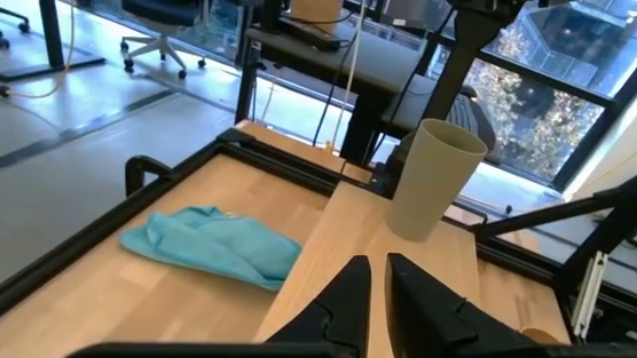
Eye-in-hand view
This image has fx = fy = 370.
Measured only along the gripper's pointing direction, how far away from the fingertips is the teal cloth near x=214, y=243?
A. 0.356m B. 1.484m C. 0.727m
A.
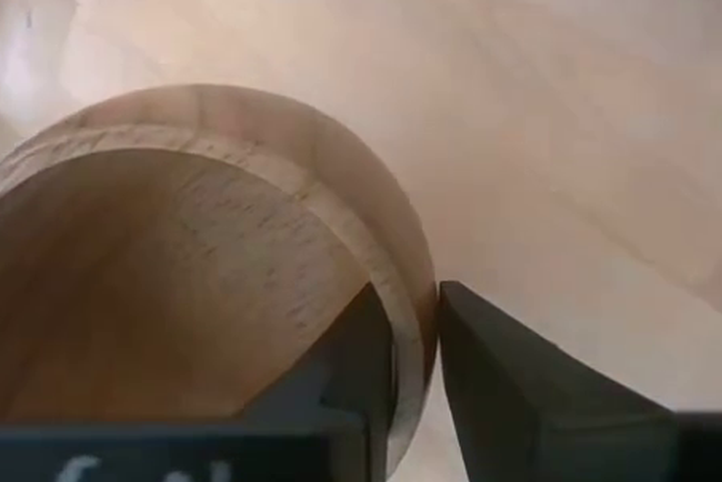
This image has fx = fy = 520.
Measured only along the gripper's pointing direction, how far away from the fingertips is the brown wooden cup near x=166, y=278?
0.017m.
